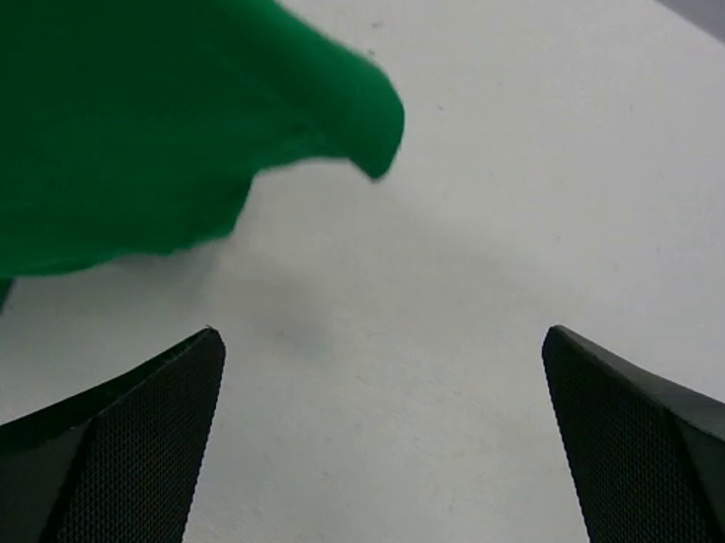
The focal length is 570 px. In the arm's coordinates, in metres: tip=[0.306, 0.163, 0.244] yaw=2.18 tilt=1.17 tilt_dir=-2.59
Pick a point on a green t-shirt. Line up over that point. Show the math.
Green t-shirt: at (110, 82)
Going straight down, the gripper lands at: (341, 387)
Error right in the picture ≈ -0.071 m
Error up in the picture ≈ 0.056 m
Picture right, in the arm's axes = (cos(yaw), sin(yaw)) = (cos(2.18), sin(2.18)) = (-0.572, 0.820)
Picture up, in the arm's axes = (-sin(yaw), cos(yaw)) = (-0.820, -0.572)
Move = error right · picture right + error up · picture up = -0.071 · (-0.572, 0.820) + 0.056 · (-0.820, -0.572) = (-0.005, -0.090) m
Goal = tip + move = (0.306, 0.163) + (-0.005, -0.090) = (0.301, 0.073) m
Length of the move = √((-0.005)² + (-0.090)²) = 0.090 m
Lined up before the move (within 0.02 m)? 0.090 ≥ 0.02, so no
